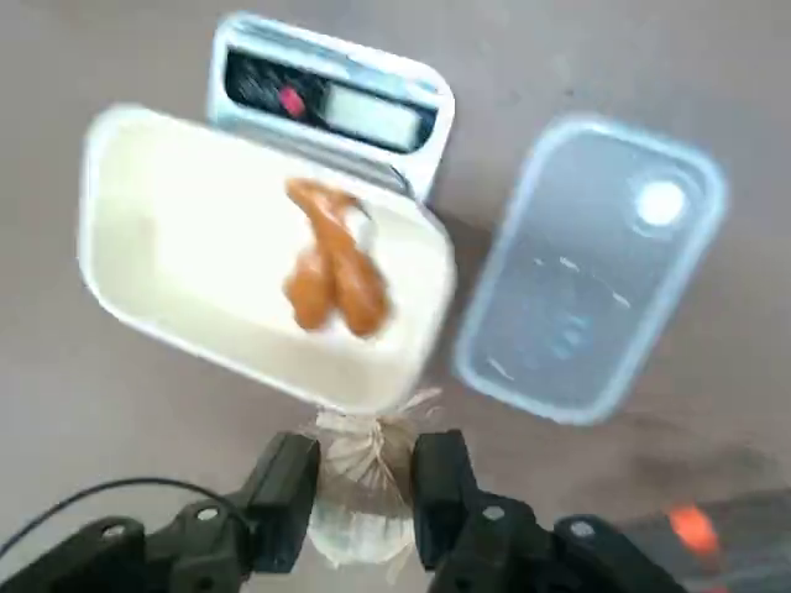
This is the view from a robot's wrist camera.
**With fingers that open to 15 cm, is the translucent lid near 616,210 narrow enough for the gripper to close around it? Write 1 for yes and 0 for no.**
1

**Picture the camera frozen in place: which way must the translucent lid move to reach the horizontal centre of the image?**
left

**Which horizontal direction in the frame leads the translucent lid to the scale near 366,111?**
left

**In this photo, would you say the translucent lid is down or up from the scale near 366,111?**
down

